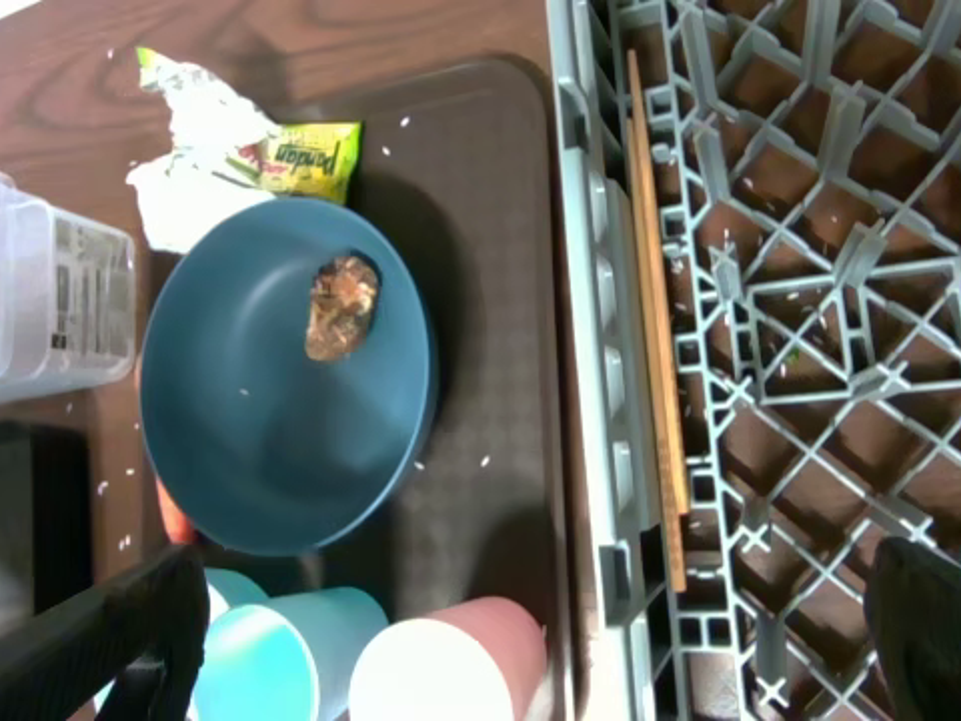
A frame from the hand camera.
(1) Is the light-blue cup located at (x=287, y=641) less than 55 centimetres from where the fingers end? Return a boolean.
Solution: True
